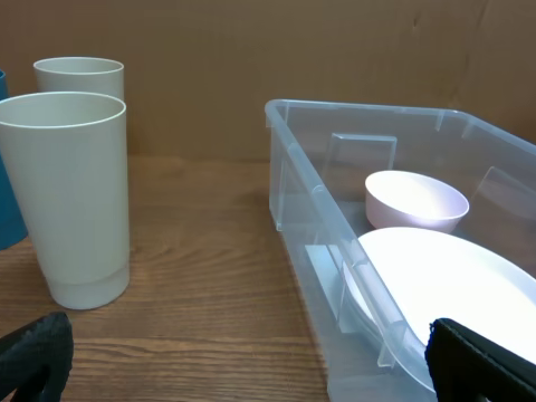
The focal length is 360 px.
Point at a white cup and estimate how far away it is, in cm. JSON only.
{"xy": [58, 128], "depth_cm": 22.2}
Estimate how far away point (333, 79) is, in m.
0.561
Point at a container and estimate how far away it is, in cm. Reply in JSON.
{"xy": [535, 219], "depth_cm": 37.5}
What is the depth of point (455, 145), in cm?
47.9
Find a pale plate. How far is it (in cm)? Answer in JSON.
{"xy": [448, 279], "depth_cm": 35.0}
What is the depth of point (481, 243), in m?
0.436
